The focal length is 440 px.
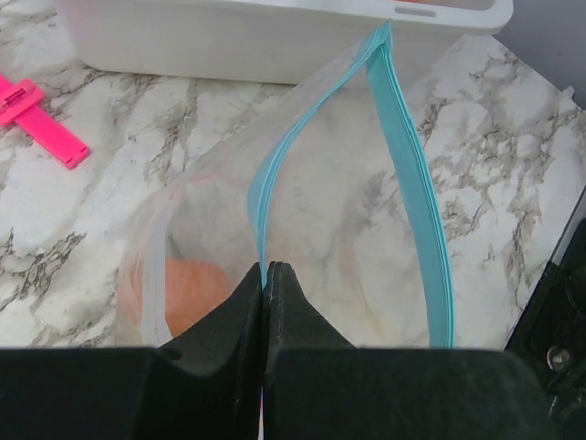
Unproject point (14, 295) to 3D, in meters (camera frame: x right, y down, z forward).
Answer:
(-0.224, 0.060, 0.348)

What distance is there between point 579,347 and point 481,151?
0.237m

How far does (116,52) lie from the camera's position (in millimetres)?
396

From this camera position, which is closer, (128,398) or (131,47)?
(128,398)

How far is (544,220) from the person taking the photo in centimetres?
50.9

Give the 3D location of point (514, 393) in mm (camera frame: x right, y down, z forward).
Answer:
(16, 13, 32)

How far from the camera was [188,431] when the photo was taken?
1.74 inches

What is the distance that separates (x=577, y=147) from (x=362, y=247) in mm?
346

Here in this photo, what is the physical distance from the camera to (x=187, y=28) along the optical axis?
1.200 ft

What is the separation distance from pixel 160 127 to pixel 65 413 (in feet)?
1.403

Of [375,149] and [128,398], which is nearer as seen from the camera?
[128,398]

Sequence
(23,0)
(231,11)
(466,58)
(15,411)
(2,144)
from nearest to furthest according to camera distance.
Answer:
(15,411), (231,11), (2,144), (23,0), (466,58)

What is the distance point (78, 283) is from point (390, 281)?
28.6 centimetres

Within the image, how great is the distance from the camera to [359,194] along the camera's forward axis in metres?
0.460

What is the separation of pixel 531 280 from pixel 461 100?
9.06 inches

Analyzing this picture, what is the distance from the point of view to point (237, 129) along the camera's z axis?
450mm

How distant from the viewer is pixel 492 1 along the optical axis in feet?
1.321

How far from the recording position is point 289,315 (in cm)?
9.6

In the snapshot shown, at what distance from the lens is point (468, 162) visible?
51.1cm

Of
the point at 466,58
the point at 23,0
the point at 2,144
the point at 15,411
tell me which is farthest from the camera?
the point at 466,58

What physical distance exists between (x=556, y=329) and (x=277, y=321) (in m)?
0.467

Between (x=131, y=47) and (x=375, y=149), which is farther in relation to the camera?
(x=375, y=149)

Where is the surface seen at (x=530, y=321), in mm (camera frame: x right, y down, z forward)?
(247, 106, 456)
